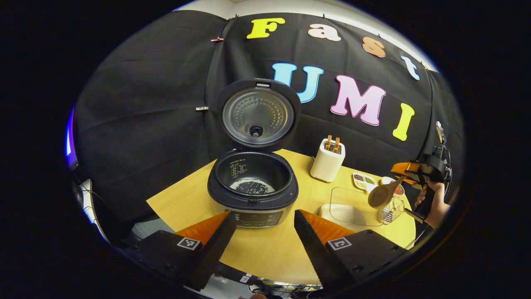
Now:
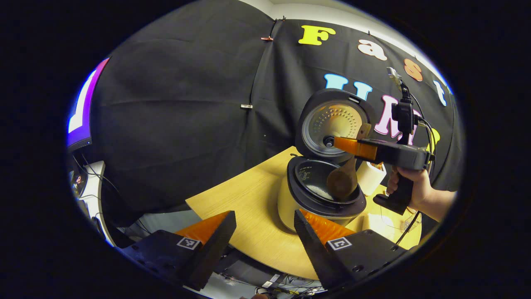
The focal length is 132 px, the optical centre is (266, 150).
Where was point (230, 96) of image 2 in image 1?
[184, 102]
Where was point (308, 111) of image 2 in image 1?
[223, 104]
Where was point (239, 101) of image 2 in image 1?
[194, 105]
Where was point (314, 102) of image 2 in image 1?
[225, 95]
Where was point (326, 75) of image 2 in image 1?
[274, 65]
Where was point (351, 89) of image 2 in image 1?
[299, 74]
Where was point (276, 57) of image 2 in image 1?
[226, 56]
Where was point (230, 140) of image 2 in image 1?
[191, 143]
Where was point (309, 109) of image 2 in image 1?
[223, 103]
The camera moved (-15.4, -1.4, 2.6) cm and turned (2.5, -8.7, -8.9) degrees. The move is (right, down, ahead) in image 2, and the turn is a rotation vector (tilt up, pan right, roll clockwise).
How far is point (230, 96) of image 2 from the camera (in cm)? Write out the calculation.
Same point in image 1: (184, 102)
Lens distortion: too large to triangulate
Estimated depth ≈ 80.1 cm
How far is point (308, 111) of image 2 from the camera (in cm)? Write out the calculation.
Same point in image 1: (223, 104)
Lens distortion: too large to triangulate
Estimated depth ≈ 31.3 cm
